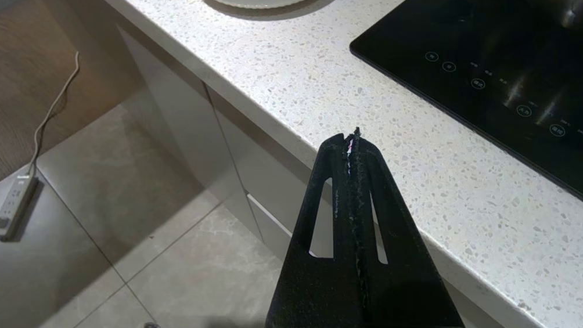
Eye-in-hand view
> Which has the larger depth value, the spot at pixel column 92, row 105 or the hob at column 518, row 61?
the spot at pixel column 92, row 105
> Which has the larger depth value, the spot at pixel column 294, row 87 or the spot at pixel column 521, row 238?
the spot at pixel column 294, row 87
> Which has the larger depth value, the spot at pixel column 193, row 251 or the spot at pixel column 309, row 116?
the spot at pixel column 193, row 251
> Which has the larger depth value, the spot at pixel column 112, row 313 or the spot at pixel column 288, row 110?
the spot at pixel column 112, row 313
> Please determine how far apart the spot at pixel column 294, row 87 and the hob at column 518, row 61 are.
~8.1 inches
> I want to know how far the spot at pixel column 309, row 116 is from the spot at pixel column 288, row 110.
~0.8 inches
